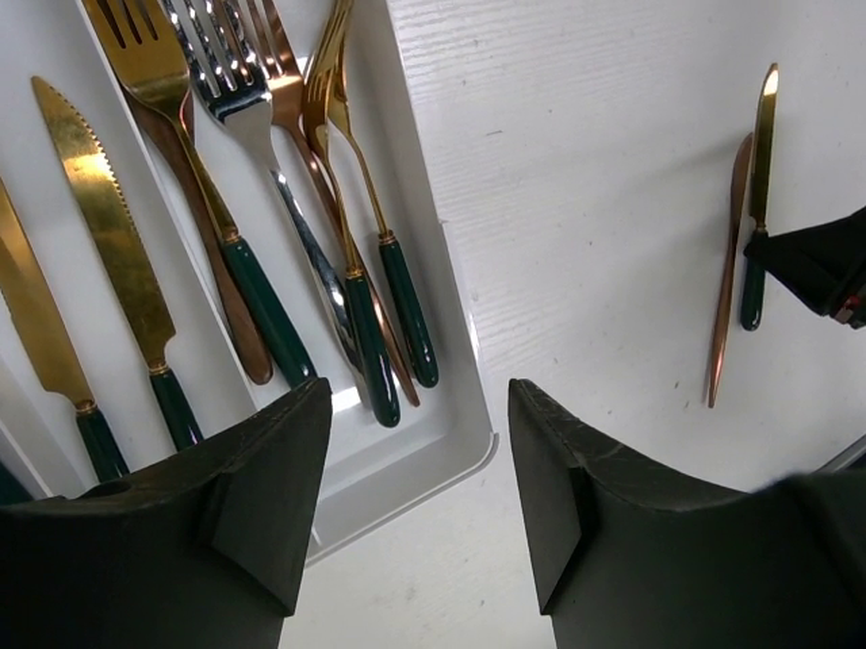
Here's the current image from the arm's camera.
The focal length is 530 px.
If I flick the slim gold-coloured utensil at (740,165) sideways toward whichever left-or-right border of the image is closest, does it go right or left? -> right
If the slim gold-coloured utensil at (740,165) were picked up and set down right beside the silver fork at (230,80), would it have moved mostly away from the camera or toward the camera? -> toward the camera
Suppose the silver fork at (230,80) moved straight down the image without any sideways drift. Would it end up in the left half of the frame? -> yes
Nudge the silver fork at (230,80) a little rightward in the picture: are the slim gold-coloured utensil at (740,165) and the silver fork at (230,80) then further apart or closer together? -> closer together
